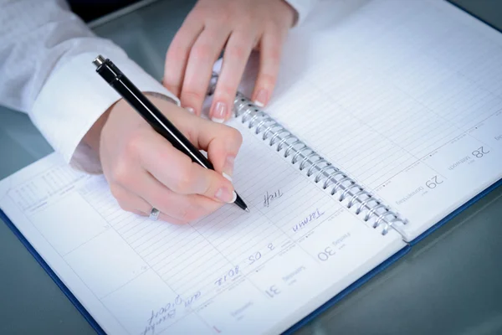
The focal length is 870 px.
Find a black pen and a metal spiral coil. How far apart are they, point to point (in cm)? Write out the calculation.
Black pen: at (152, 115), depth ≈ 52.3 cm
Metal spiral coil: at (315, 165), depth ≈ 56.9 cm
Difference in the image plane ≈ 10.6 cm
Depth difference = 56.9 - 52.3 = 4.6 cm
Distance = √(difference in the image plane² + depth difference²) = √(10.6² + 4.6²) = 11.6 cm
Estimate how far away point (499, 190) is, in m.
0.56
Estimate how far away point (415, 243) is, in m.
0.53
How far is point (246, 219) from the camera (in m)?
0.55
